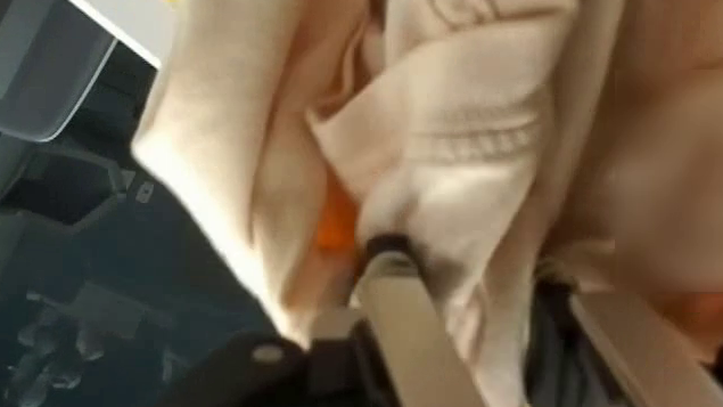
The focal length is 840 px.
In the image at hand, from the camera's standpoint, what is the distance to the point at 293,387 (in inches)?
4.43

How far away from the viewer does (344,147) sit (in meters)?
0.148

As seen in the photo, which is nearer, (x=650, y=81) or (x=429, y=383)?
(x=429, y=383)

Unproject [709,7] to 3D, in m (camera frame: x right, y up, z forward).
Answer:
(0.058, 0.033, 0.144)

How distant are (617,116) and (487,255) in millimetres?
35

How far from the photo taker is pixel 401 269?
0.137m

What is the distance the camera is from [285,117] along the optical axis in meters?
0.150

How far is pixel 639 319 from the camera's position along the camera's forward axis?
126 mm

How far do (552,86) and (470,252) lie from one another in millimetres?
30

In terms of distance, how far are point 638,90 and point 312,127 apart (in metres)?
0.057

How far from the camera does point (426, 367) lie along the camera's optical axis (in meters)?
0.106

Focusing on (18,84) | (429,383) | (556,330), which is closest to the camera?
(429,383)

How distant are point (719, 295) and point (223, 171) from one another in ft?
0.291

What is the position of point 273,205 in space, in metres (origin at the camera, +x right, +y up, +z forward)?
(-0.016, 0.000, 0.148)

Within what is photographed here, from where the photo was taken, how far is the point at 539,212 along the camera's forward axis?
145 millimetres

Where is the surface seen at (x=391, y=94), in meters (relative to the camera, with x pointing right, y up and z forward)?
(0.005, 0.018, 0.140)

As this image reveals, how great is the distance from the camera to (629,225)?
149 millimetres

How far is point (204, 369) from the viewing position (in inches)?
4.39

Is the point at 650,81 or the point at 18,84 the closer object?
the point at 650,81

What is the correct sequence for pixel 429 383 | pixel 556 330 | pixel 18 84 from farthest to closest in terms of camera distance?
pixel 18 84
pixel 556 330
pixel 429 383

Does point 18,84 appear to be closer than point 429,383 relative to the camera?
No

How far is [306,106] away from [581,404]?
68 mm

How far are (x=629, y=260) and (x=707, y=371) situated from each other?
2.9cm
